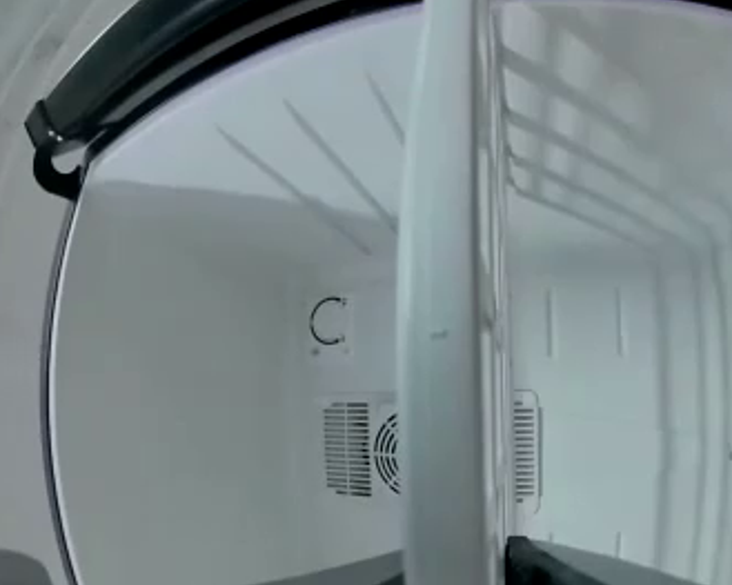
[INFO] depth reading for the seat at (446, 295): Can't see any seat.
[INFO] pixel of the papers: Papers not found.
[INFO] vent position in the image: (370, 450)
